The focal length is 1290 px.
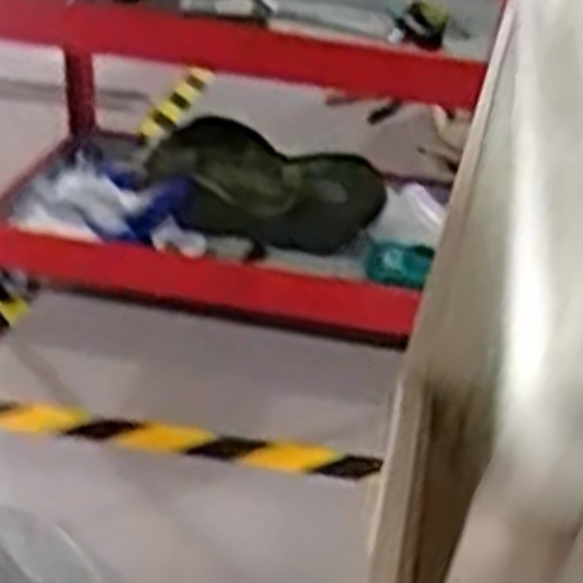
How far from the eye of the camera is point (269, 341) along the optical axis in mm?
1582

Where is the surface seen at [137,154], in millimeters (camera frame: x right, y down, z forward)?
(-208, -187, 1806)

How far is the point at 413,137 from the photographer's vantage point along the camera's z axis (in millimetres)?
2212

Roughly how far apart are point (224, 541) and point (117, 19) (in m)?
0.593

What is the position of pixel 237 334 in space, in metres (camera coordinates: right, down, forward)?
(-0.064, 0.052, 1.593)

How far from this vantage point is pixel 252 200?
1720mm

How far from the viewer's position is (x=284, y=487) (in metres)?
1.333

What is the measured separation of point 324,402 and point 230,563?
0.285m

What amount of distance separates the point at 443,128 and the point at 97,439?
970 millimetres

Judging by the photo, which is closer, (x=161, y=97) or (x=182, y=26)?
(x=182, y=26)

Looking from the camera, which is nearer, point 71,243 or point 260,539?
point 260,539

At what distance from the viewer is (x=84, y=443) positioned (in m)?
1.426

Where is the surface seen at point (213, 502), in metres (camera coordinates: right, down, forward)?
(-0.079, 0.217, 1.352)

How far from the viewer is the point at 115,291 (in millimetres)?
1643

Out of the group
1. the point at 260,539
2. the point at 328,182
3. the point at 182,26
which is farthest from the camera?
the point at 328,182

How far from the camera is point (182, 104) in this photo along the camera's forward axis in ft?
7.430

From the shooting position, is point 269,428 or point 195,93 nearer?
point 269,428

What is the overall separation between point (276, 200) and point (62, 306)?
0.301m

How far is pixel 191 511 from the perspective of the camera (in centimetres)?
135.6

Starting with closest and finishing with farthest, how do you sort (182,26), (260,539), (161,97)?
(260,539) < (182,26) < (161,97)

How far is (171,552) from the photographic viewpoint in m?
1.338

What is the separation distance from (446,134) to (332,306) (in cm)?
69.5

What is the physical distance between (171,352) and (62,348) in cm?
13.2
